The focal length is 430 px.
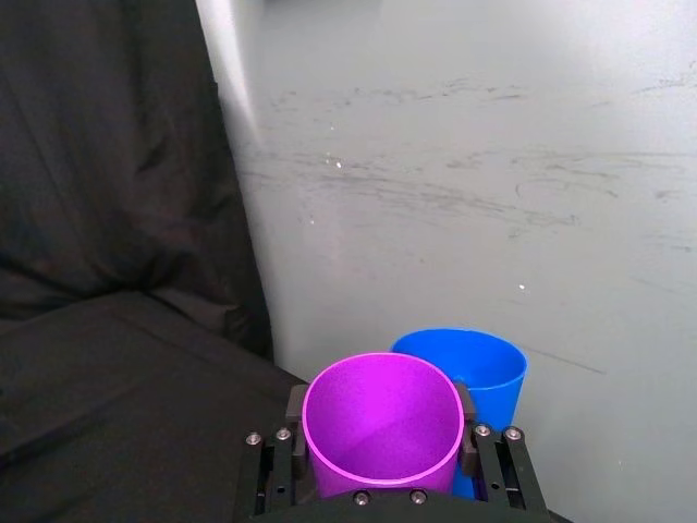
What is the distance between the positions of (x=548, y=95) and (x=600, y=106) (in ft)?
0.177

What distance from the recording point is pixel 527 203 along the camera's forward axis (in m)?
0.516

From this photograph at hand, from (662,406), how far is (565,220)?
0.241m

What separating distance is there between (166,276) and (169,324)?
13.8 cm

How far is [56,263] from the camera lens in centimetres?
67.4

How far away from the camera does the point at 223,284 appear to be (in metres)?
0.789

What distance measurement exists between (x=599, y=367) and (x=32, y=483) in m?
0.612

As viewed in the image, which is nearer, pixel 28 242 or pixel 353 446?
pixel 353 446

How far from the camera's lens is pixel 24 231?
633mm

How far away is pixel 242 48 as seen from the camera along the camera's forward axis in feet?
2.563

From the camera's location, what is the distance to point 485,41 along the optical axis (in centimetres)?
48.7

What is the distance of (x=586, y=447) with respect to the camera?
57.4cm

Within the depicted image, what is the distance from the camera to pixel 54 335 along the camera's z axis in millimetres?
628

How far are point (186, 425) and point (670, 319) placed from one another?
51.7 centimetres

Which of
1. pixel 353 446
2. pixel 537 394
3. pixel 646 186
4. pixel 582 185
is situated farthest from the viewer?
pixel 537 394

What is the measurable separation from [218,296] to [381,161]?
0.387 metres

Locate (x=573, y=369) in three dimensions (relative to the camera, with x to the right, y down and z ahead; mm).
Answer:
(290, 139, 548)

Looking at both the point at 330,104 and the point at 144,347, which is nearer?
the point at 144,347

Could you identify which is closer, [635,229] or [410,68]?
[635,229]

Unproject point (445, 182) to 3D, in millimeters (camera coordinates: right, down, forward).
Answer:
(134, -108, 584)

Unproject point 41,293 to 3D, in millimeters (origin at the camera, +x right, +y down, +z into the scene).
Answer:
(-494, 51, 686)

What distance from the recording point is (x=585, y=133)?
44.7 cm

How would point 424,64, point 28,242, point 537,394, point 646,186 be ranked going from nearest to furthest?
point 646,186 → point 424,64 → point 537,394 → point 28,242
